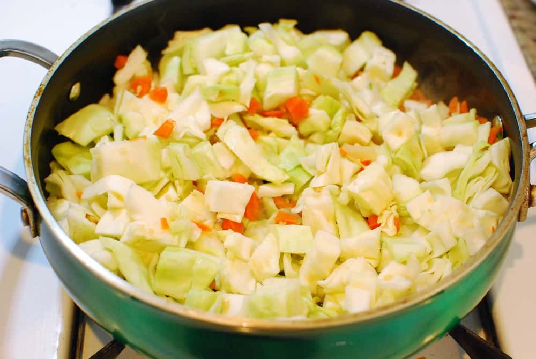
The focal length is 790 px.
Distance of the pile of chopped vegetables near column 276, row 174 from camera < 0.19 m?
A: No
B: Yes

A: No

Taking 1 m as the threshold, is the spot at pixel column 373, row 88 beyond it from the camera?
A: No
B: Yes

A: No

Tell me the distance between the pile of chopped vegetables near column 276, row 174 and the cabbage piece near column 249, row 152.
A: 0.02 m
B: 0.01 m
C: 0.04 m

A: 0.02 m

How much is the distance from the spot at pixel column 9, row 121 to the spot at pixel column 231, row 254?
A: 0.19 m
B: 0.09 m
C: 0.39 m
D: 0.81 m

A: 0.19 m

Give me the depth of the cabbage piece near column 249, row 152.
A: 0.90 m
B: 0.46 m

B: 0.46 m

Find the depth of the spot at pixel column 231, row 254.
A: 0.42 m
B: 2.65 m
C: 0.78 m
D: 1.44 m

A: 0.42 m

